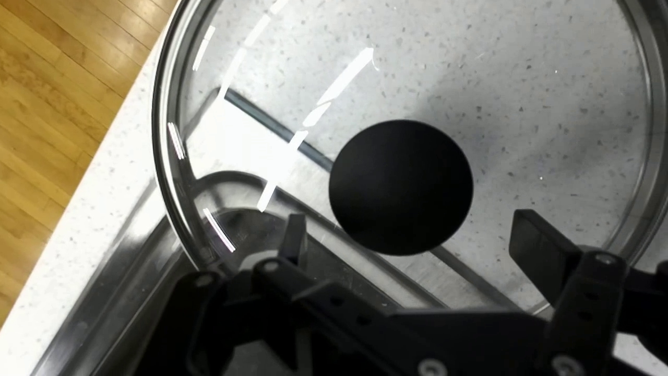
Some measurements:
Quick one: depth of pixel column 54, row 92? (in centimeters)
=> About 118 centimeters.
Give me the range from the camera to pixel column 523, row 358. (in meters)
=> About 0.08 meters.
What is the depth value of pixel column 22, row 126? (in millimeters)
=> About 1230 millimeters.
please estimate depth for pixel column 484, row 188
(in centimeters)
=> About 22 centimeters.
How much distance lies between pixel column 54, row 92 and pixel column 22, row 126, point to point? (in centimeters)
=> About 18 centimeters.
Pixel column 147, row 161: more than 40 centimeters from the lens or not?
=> Nope.
